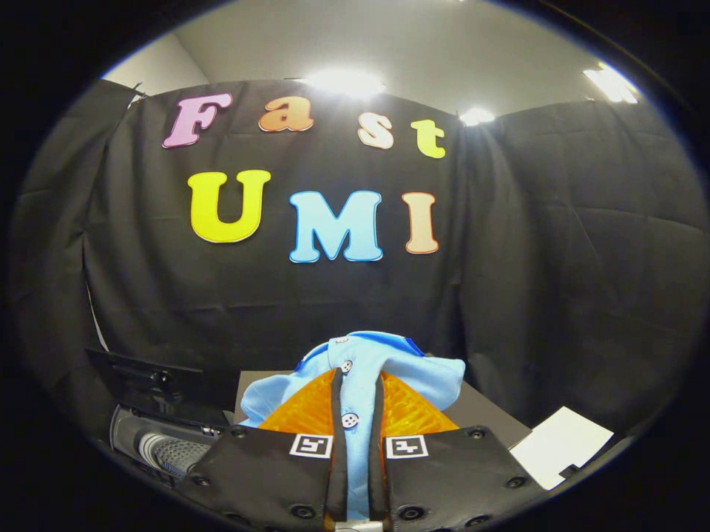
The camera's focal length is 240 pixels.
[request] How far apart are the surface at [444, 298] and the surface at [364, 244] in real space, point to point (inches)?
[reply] about 18.6 inches
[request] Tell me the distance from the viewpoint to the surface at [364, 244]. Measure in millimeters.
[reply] about 945 millimeters
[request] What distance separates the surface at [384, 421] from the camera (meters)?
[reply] about 0.079 meters
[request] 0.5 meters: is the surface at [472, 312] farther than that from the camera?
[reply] yes
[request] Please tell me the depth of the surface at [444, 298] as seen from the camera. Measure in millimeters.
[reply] about 1054 millimeters
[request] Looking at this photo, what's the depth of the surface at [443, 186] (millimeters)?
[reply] about 1039 millimeters
